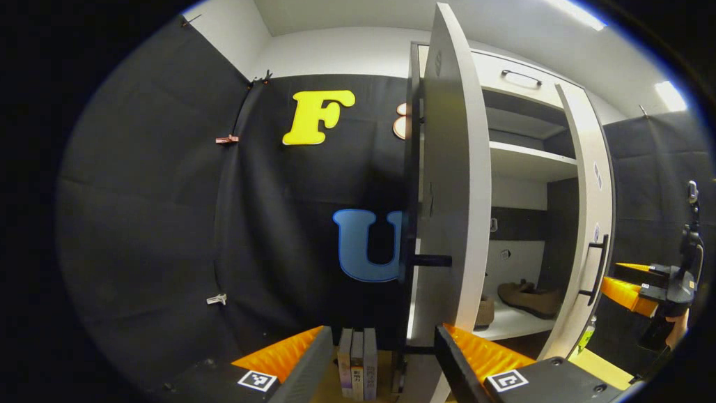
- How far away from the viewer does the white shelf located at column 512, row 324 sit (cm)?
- around 35.3 centimeters
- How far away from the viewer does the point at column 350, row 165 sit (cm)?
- around 87.0 centimeters
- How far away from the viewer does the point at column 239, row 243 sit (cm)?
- around 76.2 centimeters
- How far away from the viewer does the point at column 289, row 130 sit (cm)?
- around 88.1 centimeters
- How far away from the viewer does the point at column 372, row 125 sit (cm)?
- around 88.1 centimeters
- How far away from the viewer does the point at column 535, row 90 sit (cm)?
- around 35.8 centimeters
